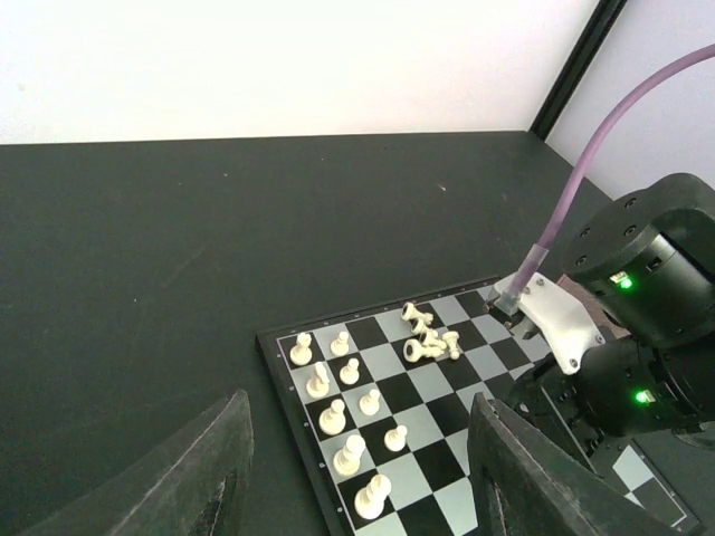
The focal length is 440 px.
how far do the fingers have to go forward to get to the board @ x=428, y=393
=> 216 millimetres more.
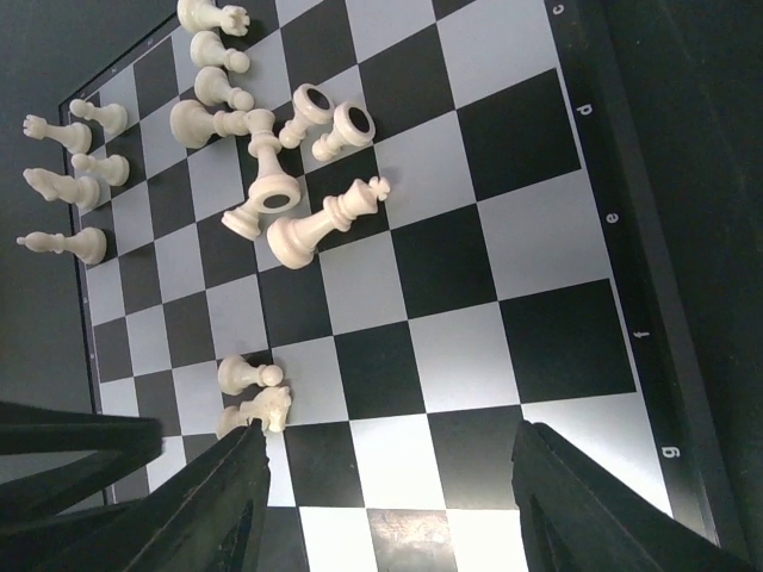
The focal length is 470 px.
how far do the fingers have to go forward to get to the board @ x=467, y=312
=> 58 millimetres more.
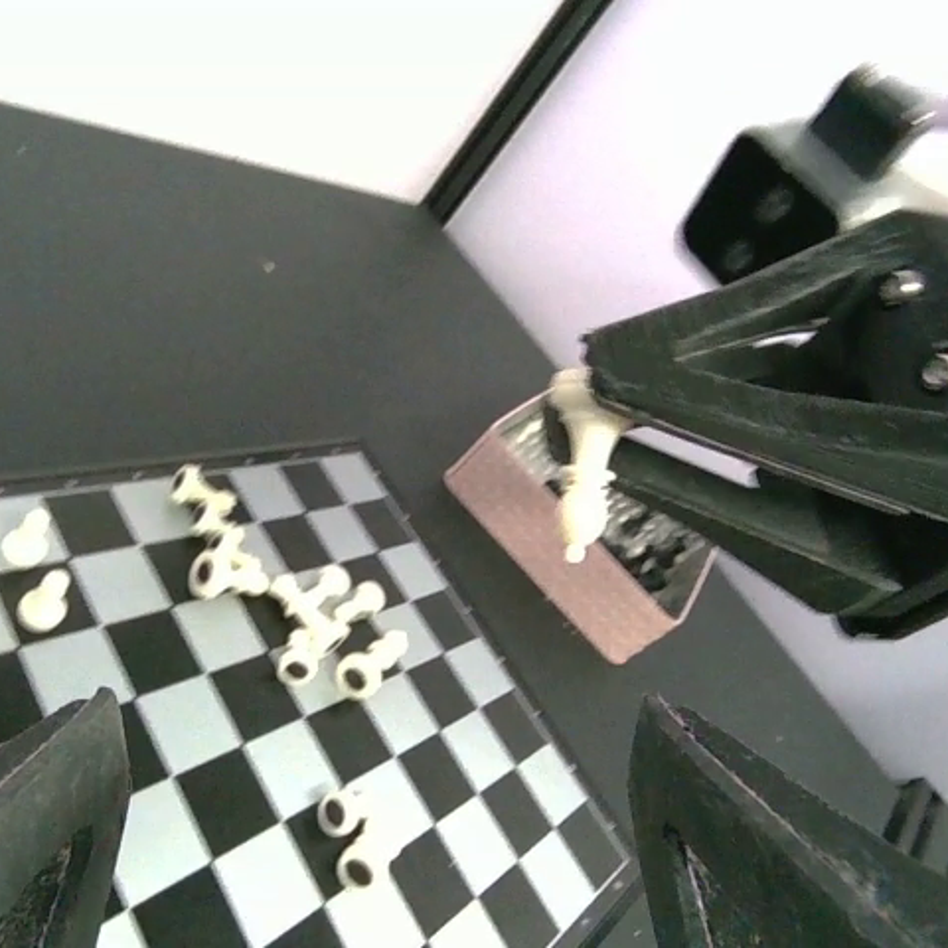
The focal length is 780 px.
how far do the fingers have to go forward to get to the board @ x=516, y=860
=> 157 millimetres more.
